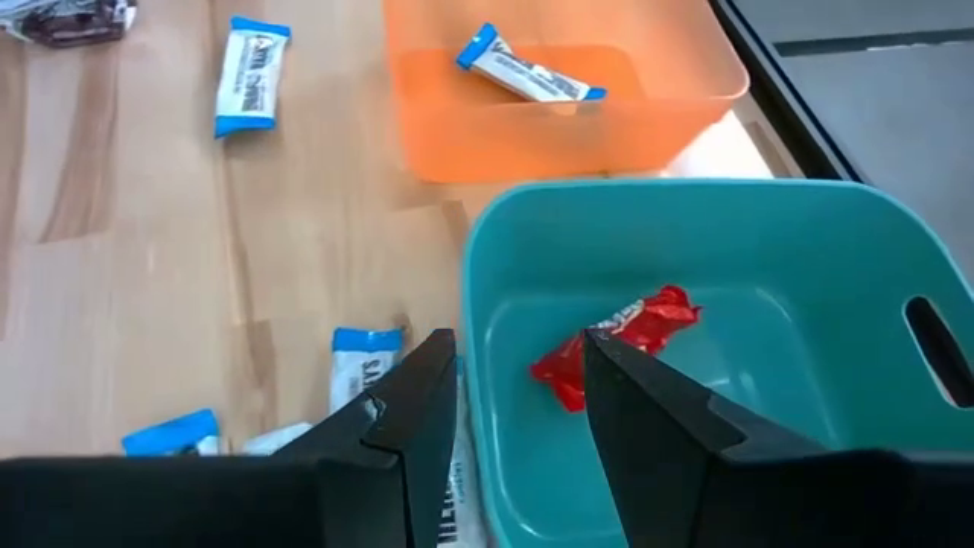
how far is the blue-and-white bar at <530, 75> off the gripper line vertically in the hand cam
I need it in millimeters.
up by 61 mm
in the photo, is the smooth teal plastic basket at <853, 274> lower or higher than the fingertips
higher
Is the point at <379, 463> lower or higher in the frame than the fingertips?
lower
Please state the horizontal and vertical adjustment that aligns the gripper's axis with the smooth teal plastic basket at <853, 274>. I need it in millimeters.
right by 166 mm, down by 29 mm
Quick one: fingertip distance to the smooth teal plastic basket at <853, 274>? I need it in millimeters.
210 mm
